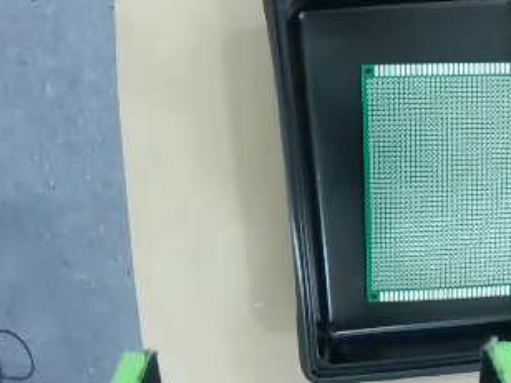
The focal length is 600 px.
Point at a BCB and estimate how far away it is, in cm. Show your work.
Position in the image: (443, 181)
Edge pixels: (443, 63), (448, 300)
Size in the image = sqrt((448 - 443)^2 + (300 - 63)^2) = 237 px
Actual size: about 11.9 cm
Depth = focal length * actual size / size in the image = 600 * 11.9 / 237 = 30.1 cm
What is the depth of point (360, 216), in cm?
29.0
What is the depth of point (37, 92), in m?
1.152
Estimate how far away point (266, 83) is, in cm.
27.9
